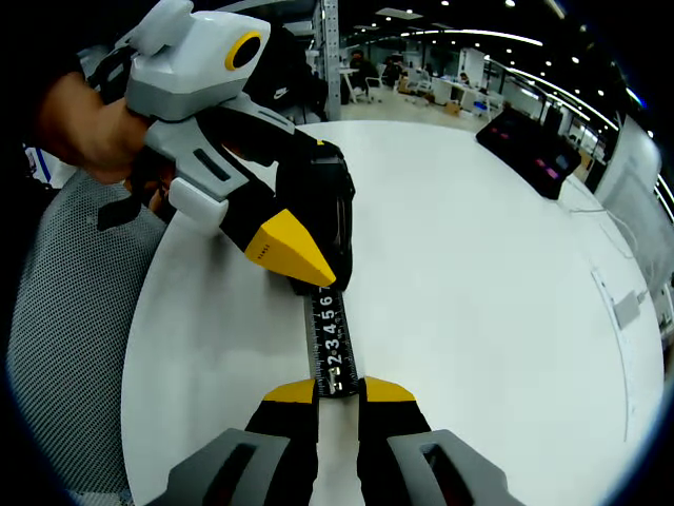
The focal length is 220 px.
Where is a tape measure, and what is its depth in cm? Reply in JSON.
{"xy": [335, 374], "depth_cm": 11.0}
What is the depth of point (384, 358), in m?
0.134
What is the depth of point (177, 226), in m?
0.225
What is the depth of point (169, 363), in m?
0.129
